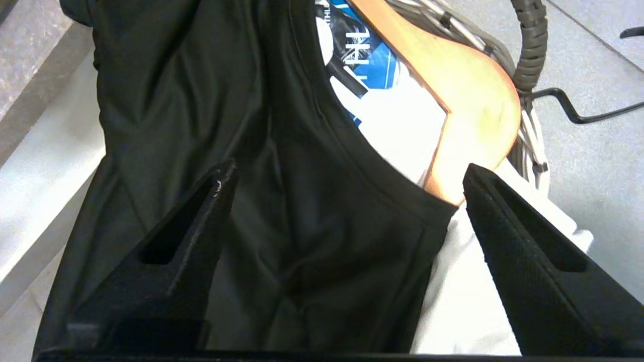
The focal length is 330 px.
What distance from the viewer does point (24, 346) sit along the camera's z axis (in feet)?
2.66

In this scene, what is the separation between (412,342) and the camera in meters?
0.22

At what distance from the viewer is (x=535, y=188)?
22.5 cm

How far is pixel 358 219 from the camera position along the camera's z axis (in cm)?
23.6

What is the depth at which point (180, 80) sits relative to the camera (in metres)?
0.29

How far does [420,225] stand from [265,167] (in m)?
0.12

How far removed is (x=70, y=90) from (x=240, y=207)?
0.44m

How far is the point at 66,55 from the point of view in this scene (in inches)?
18.43

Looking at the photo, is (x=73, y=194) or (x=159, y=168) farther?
(x=73, y=194)

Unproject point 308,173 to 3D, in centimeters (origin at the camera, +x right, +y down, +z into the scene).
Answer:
(-0.9, -0.7, 25.0)

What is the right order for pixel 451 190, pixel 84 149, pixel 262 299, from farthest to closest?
pixel 84 149 > pixel 262 299 > pixel 451 190

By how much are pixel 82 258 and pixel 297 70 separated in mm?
244

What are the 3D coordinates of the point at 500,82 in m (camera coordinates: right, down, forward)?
(0.118, -0.066, 0.215)

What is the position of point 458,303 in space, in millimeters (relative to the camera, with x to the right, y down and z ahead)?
(88, 78, 211)

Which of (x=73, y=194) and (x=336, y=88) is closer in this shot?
(x=336, y=88)

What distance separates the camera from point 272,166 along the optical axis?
0.852 feet

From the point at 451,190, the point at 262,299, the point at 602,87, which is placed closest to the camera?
the point at 451,190

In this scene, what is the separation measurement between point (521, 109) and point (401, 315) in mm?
163

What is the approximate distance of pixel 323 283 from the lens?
24.5 cm

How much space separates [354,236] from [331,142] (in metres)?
0.07

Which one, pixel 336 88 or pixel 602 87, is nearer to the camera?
pixel 336 88

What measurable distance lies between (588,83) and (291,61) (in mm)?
842

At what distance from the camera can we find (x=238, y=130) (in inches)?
10.18
